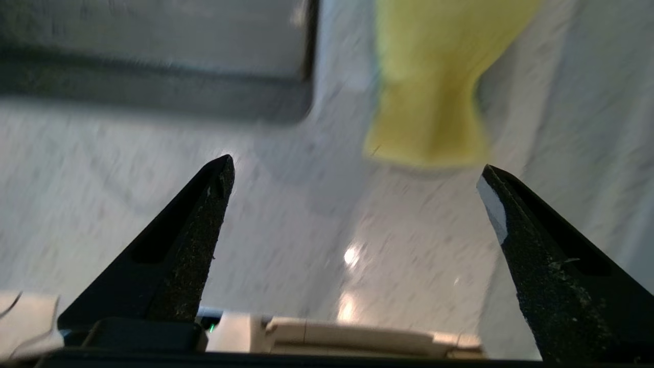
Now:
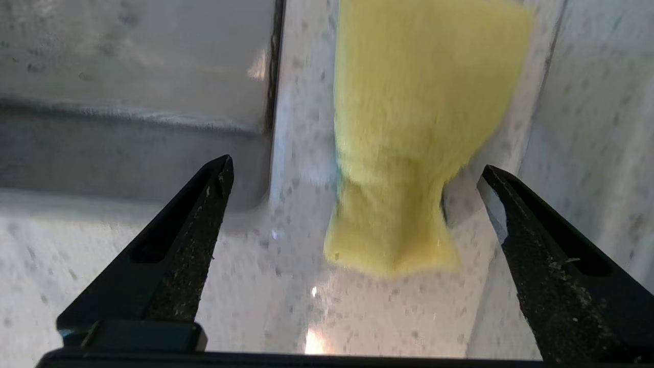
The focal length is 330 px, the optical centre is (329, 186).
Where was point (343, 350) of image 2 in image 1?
[380, 252]
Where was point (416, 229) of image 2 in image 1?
[451, 125]
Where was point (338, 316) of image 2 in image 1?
[376, 219]
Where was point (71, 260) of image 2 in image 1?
[144, 164]
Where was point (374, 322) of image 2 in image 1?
[410, 225]
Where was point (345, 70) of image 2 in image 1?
out of view
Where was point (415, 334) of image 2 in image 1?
[448, 239]
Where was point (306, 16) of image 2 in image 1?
out of view
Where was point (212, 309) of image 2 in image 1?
[263, 211]
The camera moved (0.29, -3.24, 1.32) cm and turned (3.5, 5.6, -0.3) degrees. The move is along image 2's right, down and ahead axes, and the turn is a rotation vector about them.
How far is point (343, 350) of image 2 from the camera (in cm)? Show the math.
Match in image 1: (380, 252)
Lens distortion: small
Corrected for the turn = (380, 252) rotated by (-3.5, -5.6, 0.3) degrees = (347, 273)
Disparity in y = 273 - 350 = -77 px
Pixels from centre = 273 - 186 = 87 px
Depth = (focal length × move down - pixels from centre × move ahead) / disparity = (330 × (-3.24) - 87 × 1.32) / (-77) = (-1069.2 - 114.84) / (-77) = -1184.04 / (-77) = 15.4 cm
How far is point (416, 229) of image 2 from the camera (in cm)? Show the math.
Match in image 1: (451, 125)
Lens distortion: small
Corrected for the turn = (451, 125) rotated by (-3.5, -5.6, 0.3) degrees = (415, 148)
Disparity in y = 148 - 229 = -81 px
Pixels from centre = 148 - 186 = -38 px
Depth = (focal length × move down - pixels from centre × move ahead) / disparity = (330 × (-3.24) - (-38) × 1.32) / (-81) = (-1069.2 - (-50.16)) / (-81) = -1019.04 / (-81) = 12.6 cm
